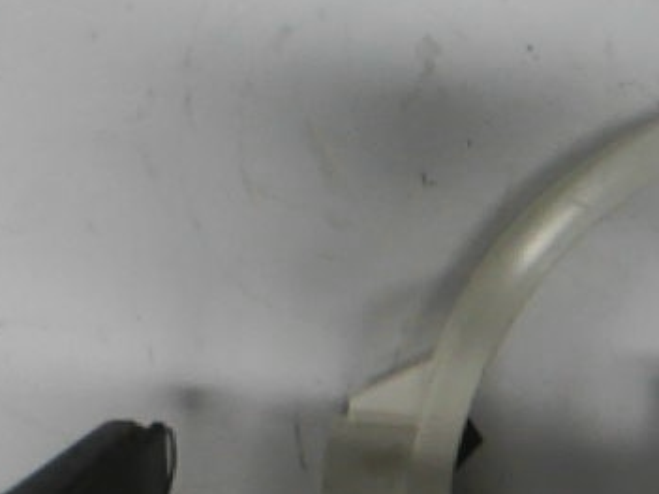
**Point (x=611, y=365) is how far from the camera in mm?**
139 millimeters

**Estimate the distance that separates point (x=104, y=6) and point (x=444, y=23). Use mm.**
51 millimeters

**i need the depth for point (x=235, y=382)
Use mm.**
145 millimeters

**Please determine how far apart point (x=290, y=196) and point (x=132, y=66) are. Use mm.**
31 millimeters

